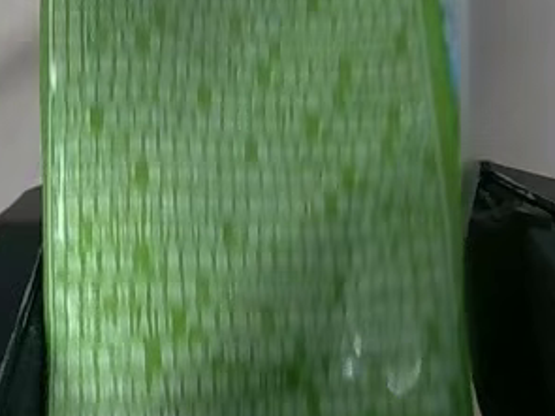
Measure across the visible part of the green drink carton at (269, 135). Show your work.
True size: about 3.9 cm
Opposite edges: (43, 139), (457, 133)
Size in pixels = sqrt((457 - 43)^2 + (139 - 133)^2) = 414 px
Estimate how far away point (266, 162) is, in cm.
6.8
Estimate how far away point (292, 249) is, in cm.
6.7
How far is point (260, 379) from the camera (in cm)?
6.4
